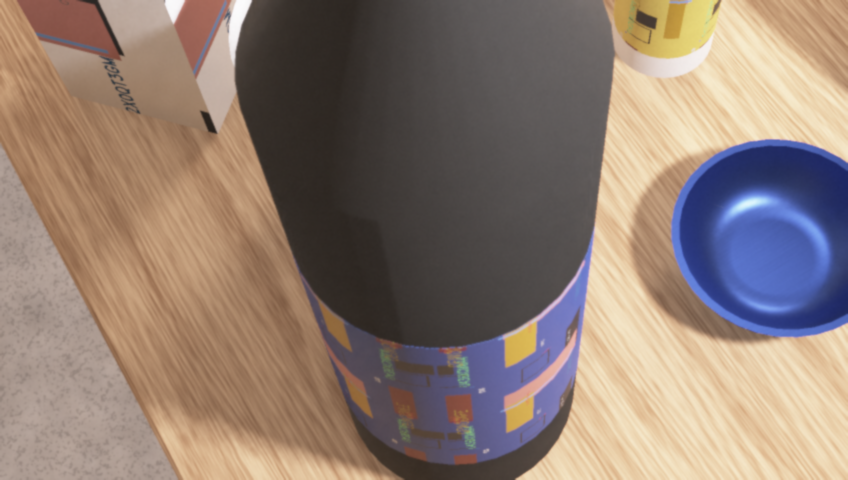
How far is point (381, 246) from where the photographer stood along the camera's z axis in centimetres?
30.8

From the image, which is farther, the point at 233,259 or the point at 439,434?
the point at 233,259

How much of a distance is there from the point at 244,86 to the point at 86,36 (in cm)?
24.7

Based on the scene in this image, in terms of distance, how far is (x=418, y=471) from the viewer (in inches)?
19.17

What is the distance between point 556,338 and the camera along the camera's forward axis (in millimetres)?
398

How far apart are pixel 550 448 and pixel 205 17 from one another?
212 mm

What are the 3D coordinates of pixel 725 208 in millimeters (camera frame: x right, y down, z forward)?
(120, -13, 540)

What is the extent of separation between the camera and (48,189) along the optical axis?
570 mm

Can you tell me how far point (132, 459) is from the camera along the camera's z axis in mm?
1452

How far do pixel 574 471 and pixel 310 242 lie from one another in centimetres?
21.3

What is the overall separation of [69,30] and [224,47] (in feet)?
0.20

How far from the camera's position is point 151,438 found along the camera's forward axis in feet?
4.79

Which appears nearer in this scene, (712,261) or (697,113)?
(712,261)

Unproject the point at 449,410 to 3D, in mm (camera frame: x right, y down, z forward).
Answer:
(8, 52, 414)

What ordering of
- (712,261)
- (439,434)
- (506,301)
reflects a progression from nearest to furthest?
(506,301), (439,434), (712,261)

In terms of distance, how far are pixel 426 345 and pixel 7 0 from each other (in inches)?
13.44

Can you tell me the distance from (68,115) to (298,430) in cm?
17.7

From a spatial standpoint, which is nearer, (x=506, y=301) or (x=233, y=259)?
(x=506, y=301)

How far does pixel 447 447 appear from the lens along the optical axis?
450 mm

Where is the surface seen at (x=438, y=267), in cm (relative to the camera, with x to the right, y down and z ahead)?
(0.3, 0.6, 31.6)

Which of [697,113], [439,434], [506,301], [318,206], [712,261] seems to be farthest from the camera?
[697,113]

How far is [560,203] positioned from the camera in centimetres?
31.4

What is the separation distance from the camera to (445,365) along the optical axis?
1.237 ft
